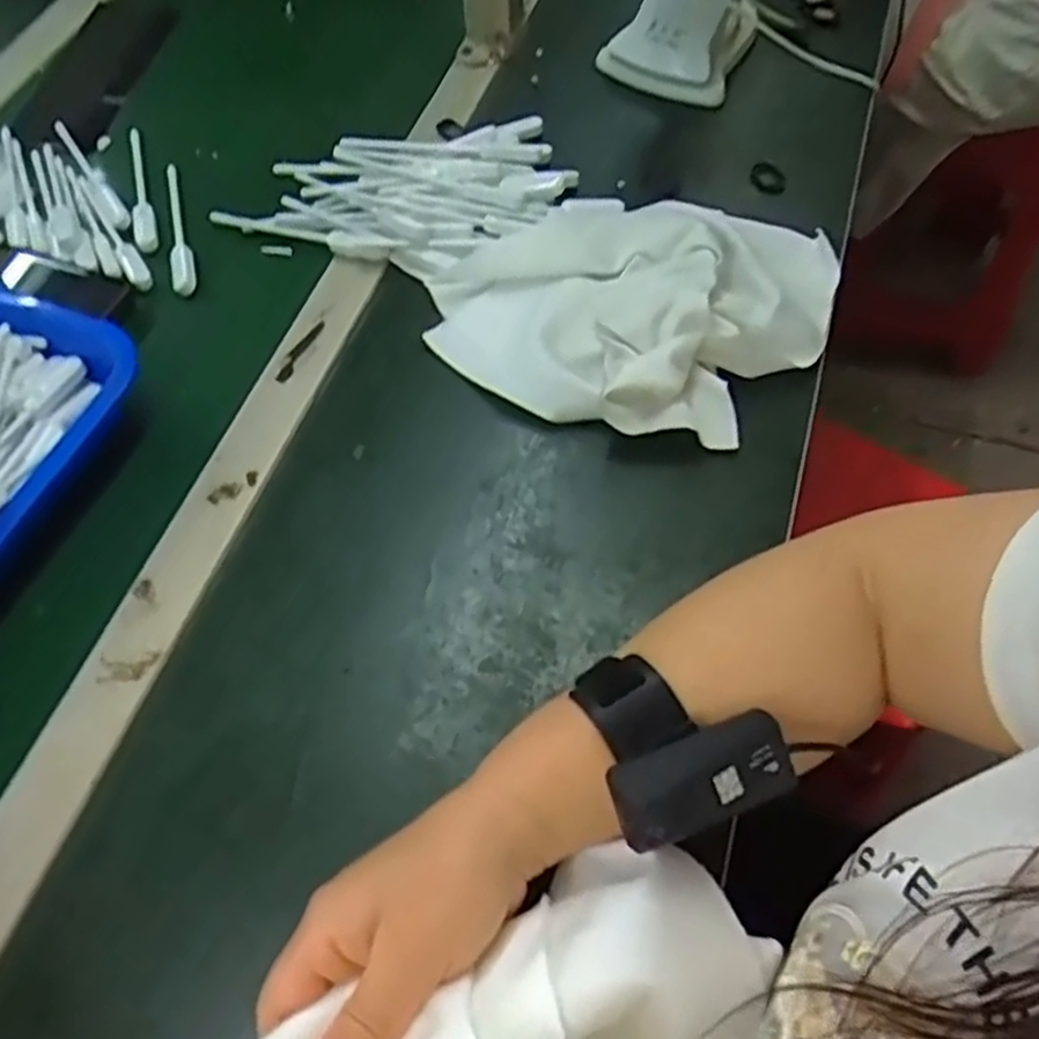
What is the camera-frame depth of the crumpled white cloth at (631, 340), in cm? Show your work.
Edges: (429, 280), (824, 351)
True size across the view ~ 25.4 cm
Size in the image = sqrt((824 - 429)**2 + (351 - 280)**2) = 401 px
Focal length ~ 810 px
Distance = focal length * true size / size in the image = 810 * 25.4 / 401 = 51.3 cm
